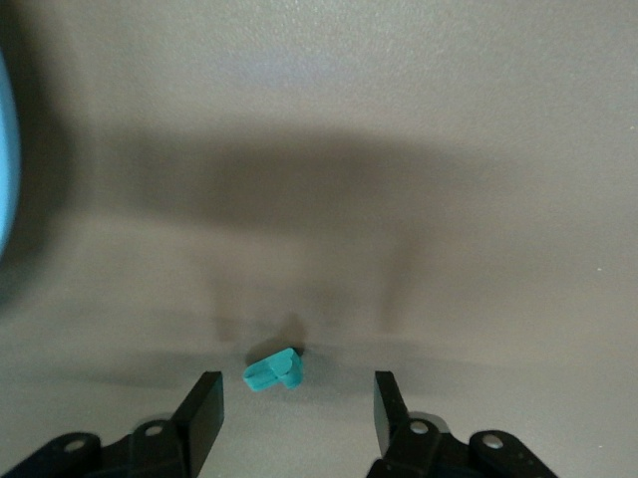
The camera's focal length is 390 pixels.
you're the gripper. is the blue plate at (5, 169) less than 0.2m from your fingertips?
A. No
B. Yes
B.
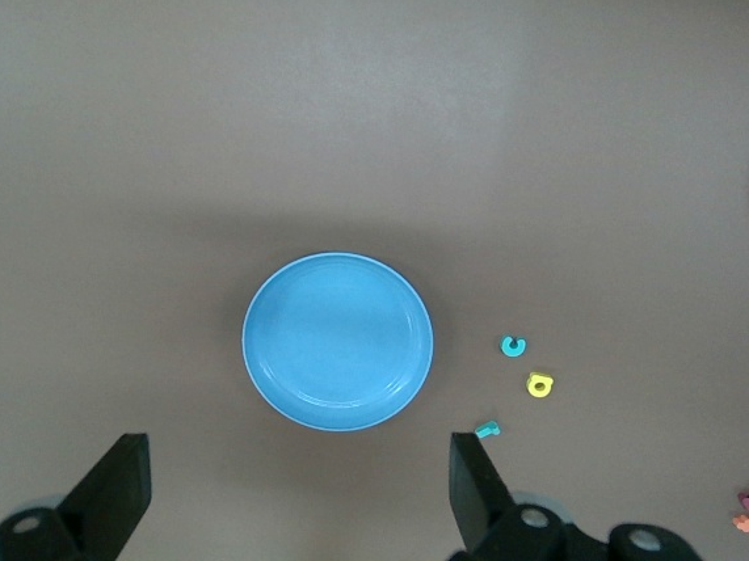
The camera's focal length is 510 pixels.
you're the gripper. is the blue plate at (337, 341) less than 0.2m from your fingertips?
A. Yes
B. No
B.
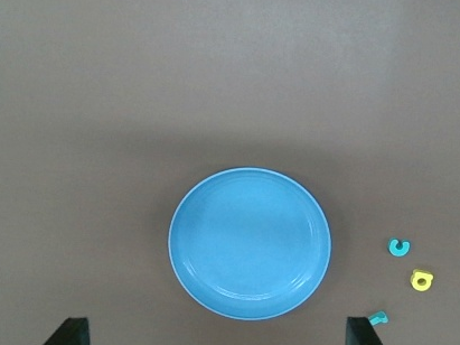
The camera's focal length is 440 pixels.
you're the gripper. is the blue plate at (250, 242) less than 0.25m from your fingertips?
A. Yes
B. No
B.
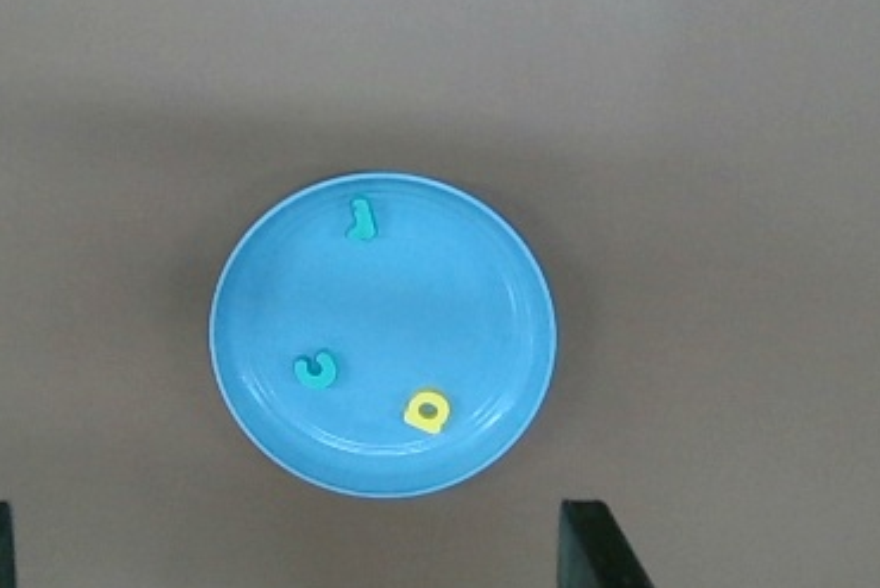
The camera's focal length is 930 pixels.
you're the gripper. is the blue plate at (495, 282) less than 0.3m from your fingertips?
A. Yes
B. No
B.
